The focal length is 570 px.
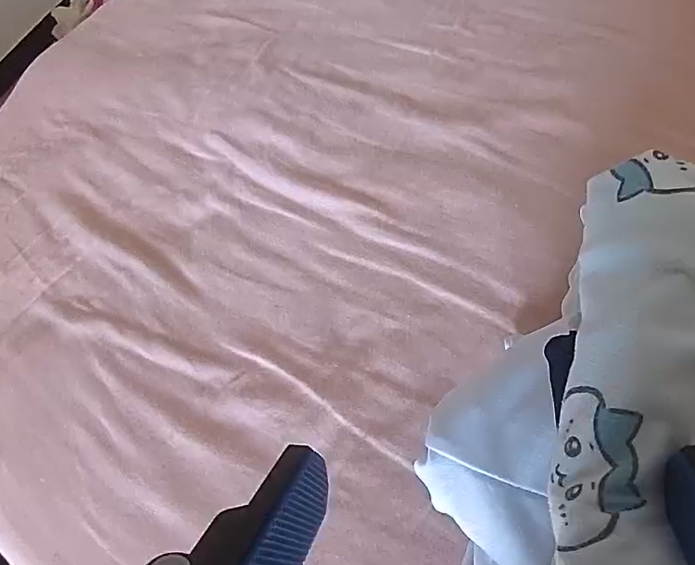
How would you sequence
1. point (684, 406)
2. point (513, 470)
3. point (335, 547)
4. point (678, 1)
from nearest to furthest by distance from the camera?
1. point (684, 406)
2. point (513, 470)
3. point (335, 547)
4. point (678, 1)

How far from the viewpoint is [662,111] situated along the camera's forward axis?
0.308m

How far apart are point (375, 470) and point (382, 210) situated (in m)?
0.137

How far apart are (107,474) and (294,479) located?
205mm

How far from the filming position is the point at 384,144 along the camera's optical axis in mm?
329

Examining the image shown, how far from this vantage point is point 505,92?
33.6 centimetres

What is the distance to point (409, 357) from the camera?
26.1 centimetres

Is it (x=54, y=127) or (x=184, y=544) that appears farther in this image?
(x=54, y=127)

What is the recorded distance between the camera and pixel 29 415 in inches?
11.45

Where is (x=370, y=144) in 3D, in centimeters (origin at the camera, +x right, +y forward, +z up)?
(1.1, 33.1, 8.1)

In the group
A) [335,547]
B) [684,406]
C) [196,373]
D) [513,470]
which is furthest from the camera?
[196,373]

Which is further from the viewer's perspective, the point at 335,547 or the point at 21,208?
the point at 21,208

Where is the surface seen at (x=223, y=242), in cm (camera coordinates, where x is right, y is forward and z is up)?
(-7.1, 31.8, 2.2)

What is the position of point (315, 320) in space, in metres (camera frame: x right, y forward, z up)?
(-0.016, 0.281, -0.018)

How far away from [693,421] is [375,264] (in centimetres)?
20.8

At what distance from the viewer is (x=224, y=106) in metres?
0.375

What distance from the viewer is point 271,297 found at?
293 millimetres

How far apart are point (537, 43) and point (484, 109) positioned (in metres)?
0.083

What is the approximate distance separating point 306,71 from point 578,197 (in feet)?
0.676

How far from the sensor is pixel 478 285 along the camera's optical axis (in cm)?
27.1

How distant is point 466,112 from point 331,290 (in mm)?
140

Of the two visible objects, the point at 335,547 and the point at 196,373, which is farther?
the point at 196,373

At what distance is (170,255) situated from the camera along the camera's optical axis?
1.056ft
